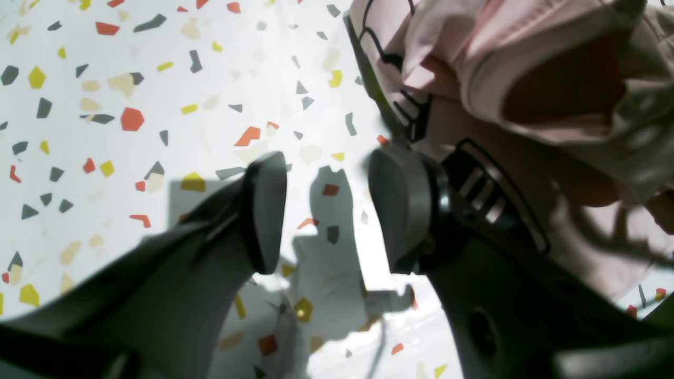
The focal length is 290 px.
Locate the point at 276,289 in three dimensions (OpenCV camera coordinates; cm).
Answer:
(-3.5, 5.1, 15.0)

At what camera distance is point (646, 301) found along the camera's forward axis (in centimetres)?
16.5

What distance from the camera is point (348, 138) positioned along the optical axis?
0.547ft

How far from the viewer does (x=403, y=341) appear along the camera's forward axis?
15.1 cm

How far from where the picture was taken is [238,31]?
17.1 centimetres

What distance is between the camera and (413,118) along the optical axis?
0.516ft

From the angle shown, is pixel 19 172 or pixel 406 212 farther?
pixel 19 172

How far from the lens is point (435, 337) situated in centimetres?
15.2

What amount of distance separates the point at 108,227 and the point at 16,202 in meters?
0.049

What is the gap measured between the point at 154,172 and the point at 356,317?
5.23 inches

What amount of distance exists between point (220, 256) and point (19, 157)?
6.32 inches

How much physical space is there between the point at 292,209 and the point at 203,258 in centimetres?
8.9

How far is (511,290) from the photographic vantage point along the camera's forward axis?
0.194 ft

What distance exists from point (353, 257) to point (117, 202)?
128 millimetres

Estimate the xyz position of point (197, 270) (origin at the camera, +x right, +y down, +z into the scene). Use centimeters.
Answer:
(-3.4, 1.8, 6.7)

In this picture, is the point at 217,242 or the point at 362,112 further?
the point at 362,112

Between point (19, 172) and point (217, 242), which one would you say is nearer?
point (217, 242)

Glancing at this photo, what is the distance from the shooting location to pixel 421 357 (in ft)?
0.492

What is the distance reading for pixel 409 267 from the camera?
0.089m

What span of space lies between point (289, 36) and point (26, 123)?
5.97 inches

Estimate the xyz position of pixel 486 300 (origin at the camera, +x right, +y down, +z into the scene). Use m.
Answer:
(0.034, 0.025, 0.066)
